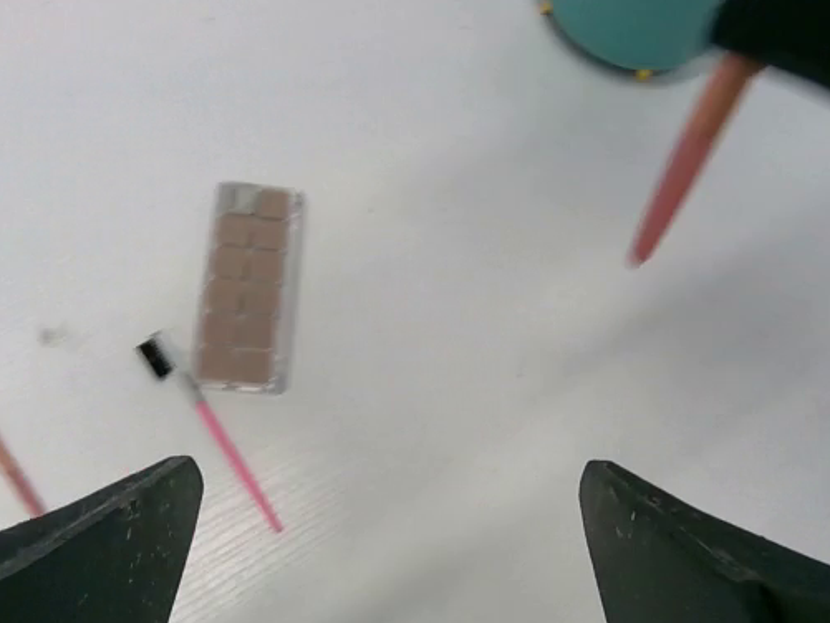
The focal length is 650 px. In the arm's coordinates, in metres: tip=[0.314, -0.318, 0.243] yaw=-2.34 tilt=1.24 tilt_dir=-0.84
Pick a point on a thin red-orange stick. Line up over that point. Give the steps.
Thin red-orange stick: at (736, 72)
Spot straight below the gripper: (328, 563)
Gap right in the image ≈ 0.078 m
Gap up in the image ≈ 0.095 m
Image right, in the arm's axes = (cos(yaw), sin(yaw)) = (cos(-2.34), sin(-2.34)) = (-0.696, -0.718)
Image up, in the arm's axes = (-sin(yaw), cos(yaw)) = (0.718, -0.696)
Move = gap right × image right + gap up × image up = 0.078 × (-0.696, -0.718) + 0.095 × (0.718, -0.696) = (0.014, -0.122) m
Target = tip + move = (0.314, -0.318) + (0.014, -0.122) = (0.328, -0.440) m
Distance to move = √(0.014² + (-0.122)²) = 0.123 m
Lined up before moving (within 0.02 m)? 0.123 ≥ 0.02, so no
